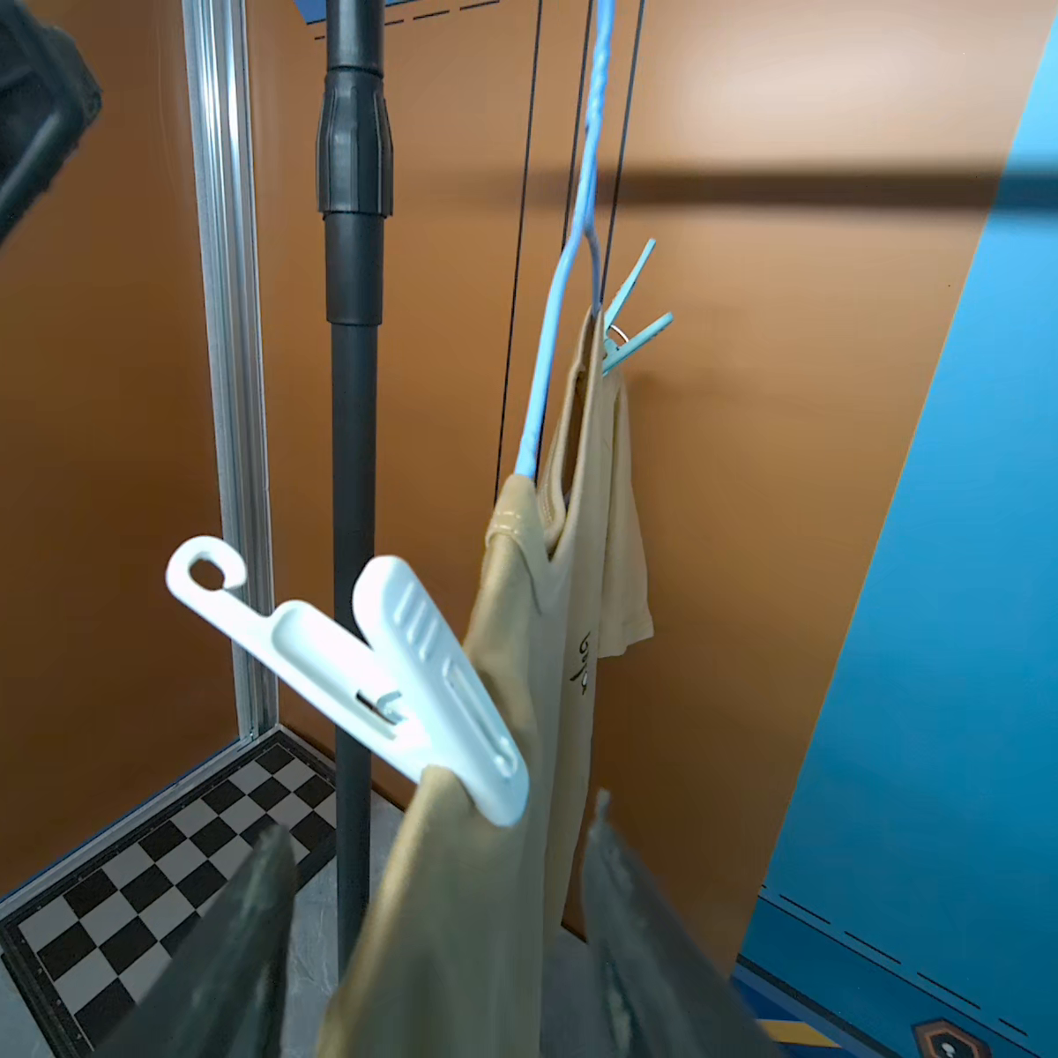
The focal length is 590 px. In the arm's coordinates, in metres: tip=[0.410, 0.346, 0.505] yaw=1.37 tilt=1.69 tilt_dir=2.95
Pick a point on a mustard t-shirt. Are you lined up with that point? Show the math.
Mustard t-shirt: pixel (435, 915)
Going straight down, the gripper lands at: (444, 854)
Offset right in the picture: about -0.001 m
Offset up in the picture: about -0.005 m
Picture right, in the arm's axes = (cos(yaw), sin(yaw)) = (cos(1.37), sin(1.37)) = (0.199, 0.980)
Picture up, in the arm's axes = (-sin(yaw), cos(yaw)) = (-0.980, 0.199)
Move = offset right * picture right + offset up * picture up = -0.001 * (0.199, 0.980) + (-0.005) * (-0.980, 0.199) = (0.005, -0.002) m
Goal = tip + move = (0.410, 0.346) + (0.005, -0.002) = (0.415, 0.344) m
Distance to move = sqrt(0.005^2 + (-0.002)^2) = 0.005 m
Lined up (within 0.02 m)? 0.005 < 0.02, so yes
